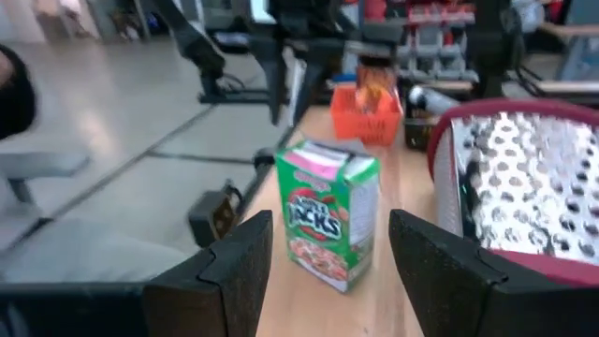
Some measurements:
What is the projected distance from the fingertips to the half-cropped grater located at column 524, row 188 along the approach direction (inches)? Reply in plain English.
Along where the gripper points, the separation between its tips and the half-cropped grater located at column 524, row 188 is 4.4 inches.
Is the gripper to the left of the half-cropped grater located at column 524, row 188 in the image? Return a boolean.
true
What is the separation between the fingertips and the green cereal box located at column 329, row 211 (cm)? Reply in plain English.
Measured from the fingertips, the green cereal box located at column 329, row 211 is 12.5 centimetres away.
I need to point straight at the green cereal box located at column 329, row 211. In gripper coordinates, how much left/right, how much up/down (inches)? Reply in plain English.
The sideways and vertical offset from the gripper's axis to the green cereal box located at column 329, row 211 is 0.5 inches right and 2.2 inches down.
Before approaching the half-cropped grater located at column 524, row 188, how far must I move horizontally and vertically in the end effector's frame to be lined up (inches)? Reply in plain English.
The sideways and vertical offset from the gripper's axis to the half-cropped grater located at column 524, row 188 is 6.3 inches right and 1.5 inches down.
